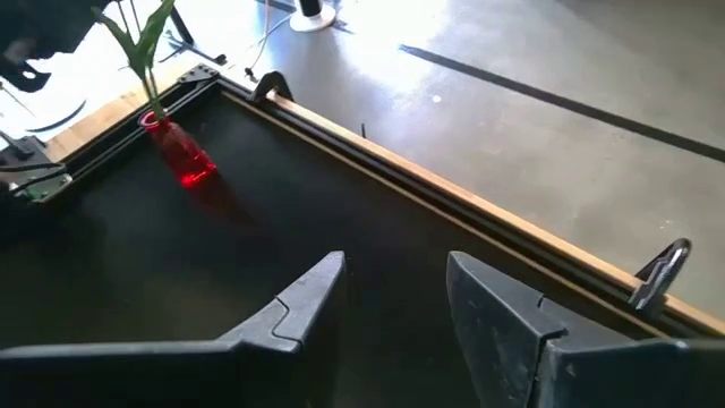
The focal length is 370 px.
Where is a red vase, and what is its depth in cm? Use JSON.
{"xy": [187, 159], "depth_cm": 52.0}
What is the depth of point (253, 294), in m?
0.44
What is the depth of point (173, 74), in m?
0.71
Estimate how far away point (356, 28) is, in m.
2.40
